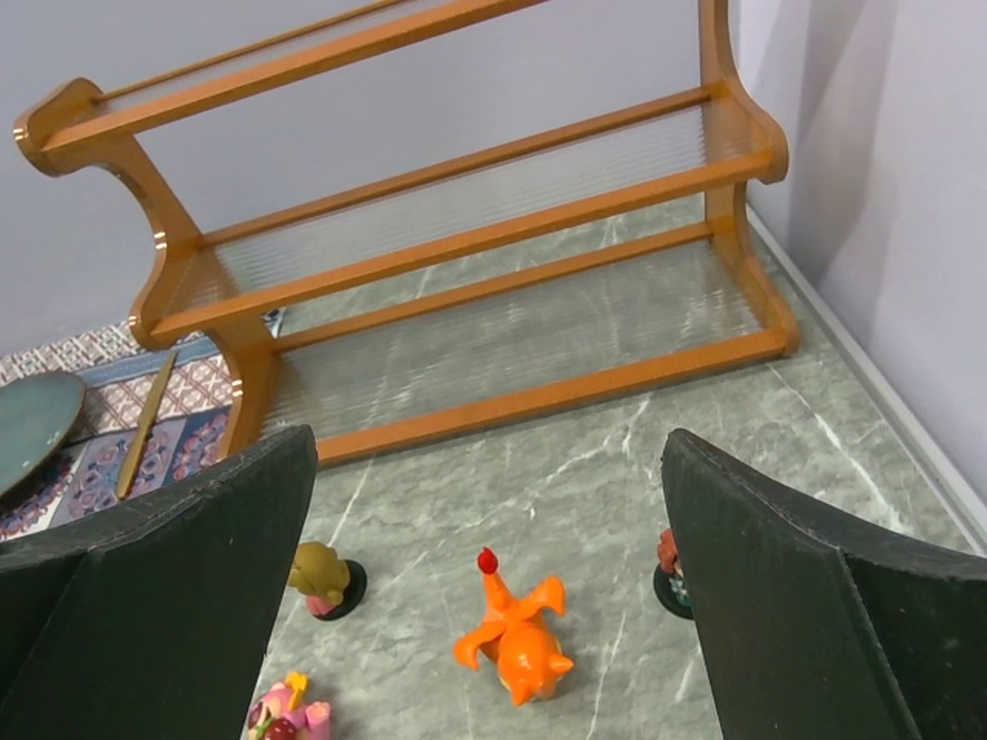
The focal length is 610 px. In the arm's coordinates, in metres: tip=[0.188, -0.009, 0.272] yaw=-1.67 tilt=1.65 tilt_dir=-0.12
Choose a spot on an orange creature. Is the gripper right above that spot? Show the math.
Orange creature: at (512, 635)
Spot straight below the gripper: (628, 732)
Error right in the picture ≈ -0.058 m
Error up in the picture ≈ 0.046 m
Picture right, in the arm's axes = (cos(yaw), sin(yaw)) = (cos(-1.67), sin(-1.67)) = (-0.099, -0.995)
Picture up, in the arm's axes = (-sin(yaw), cos(yaw)) = (0.995, -0.099)
Move = error right × picture right + error up × picture up = -0.058 × (-0.099, -0.995) + 0.046 × (0.995, -0.099) = (0.052, 0.053) m
Goal = tip + move = (0.188, -0.009) + (0.052, 0.053) = (0.240, 0.044) m
Length of the move = √(0.052² + 0.053²) = 0.074 m
Lined up (within 0.02 m)? 0.074 ≥ 0.02, so no
